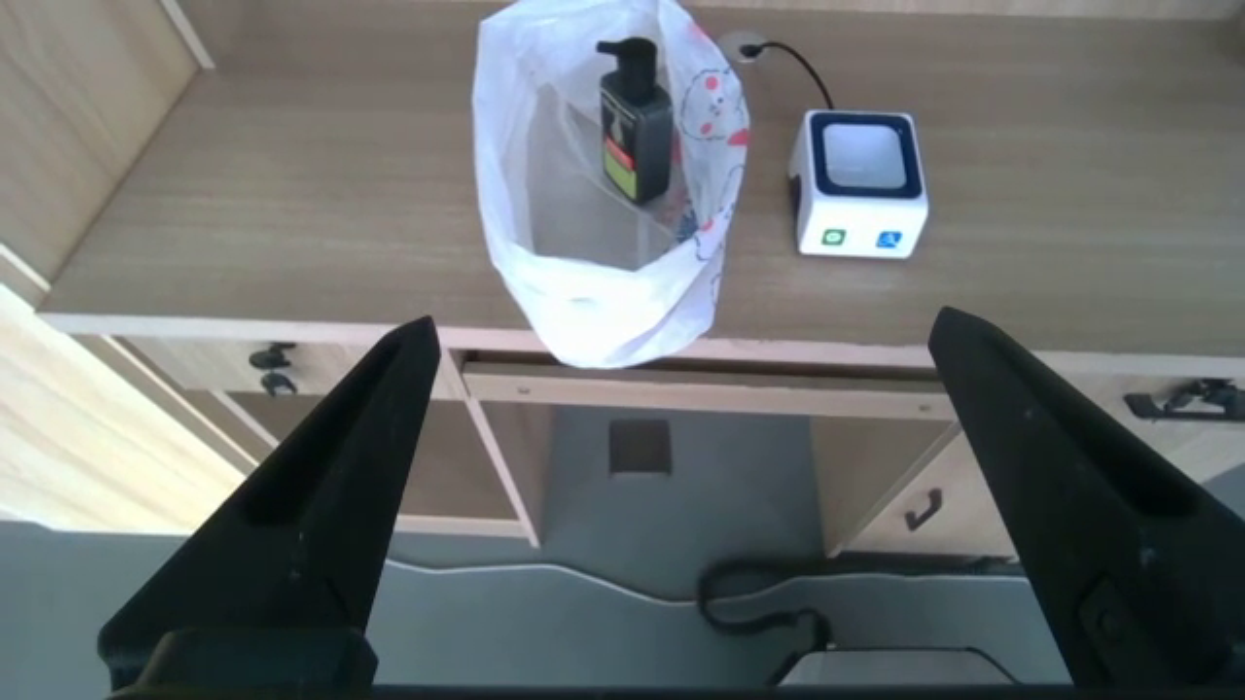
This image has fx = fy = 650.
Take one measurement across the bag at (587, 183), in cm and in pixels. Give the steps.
Real size ≈ 19.2 cm
Edge pixels: (477, 183), (740, 183)
Size in the image = 740 - 477 = 263 px
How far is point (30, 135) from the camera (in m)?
0.523
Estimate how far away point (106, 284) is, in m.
0.538
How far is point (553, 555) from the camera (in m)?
1.137
